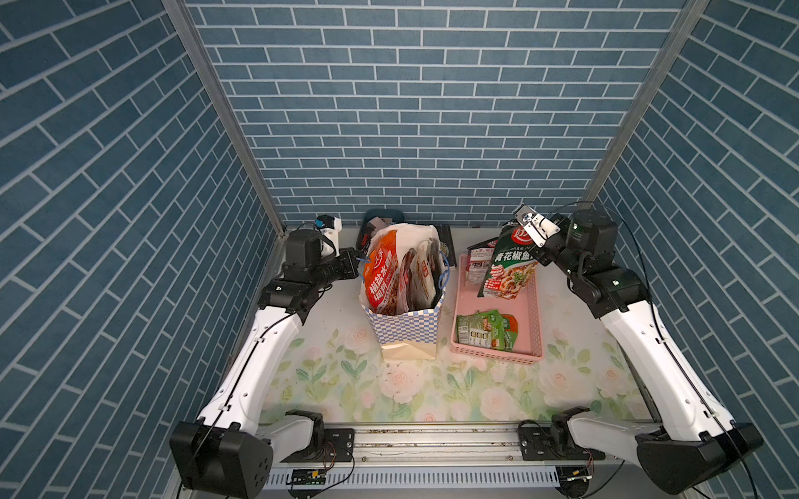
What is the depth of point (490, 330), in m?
0.912
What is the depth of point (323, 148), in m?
1.009
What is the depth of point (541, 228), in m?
0.589
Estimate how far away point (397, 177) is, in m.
1.101
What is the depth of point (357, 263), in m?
0.731
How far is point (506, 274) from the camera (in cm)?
80.2
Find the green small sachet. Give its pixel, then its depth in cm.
(493, 329), 90.6 cm
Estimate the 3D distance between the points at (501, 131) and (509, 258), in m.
0.441
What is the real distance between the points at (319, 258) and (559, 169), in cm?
89.7
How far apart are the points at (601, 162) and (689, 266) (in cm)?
45.9
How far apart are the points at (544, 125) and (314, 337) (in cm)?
96.4
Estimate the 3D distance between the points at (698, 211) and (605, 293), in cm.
47.9
